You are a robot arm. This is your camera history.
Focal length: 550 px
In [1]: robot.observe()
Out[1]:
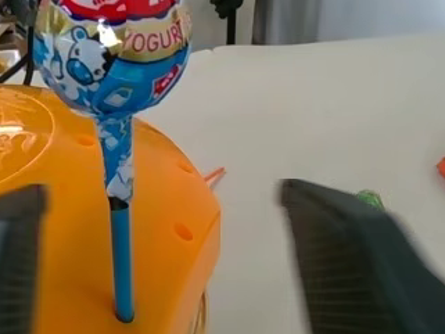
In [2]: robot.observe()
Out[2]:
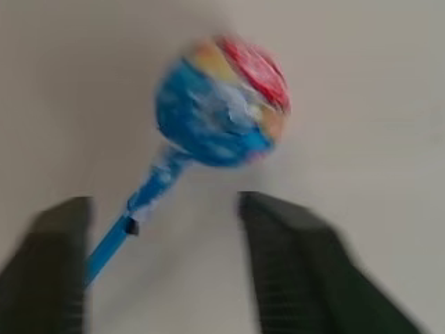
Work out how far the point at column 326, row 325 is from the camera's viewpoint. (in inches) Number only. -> 2.7
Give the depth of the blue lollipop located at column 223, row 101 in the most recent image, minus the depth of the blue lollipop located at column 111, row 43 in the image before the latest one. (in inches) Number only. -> 1.0
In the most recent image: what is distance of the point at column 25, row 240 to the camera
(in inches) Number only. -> 3.0
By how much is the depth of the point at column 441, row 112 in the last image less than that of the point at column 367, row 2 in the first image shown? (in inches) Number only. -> 37.2
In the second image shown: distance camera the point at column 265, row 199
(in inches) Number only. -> 3.8
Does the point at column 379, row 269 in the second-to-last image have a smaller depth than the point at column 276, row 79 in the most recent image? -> yes
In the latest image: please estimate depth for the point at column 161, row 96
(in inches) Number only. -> 4.5
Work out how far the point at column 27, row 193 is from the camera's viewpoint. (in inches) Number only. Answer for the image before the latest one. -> 3.9
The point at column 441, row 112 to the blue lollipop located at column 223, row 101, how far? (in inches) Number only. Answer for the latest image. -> 1.9
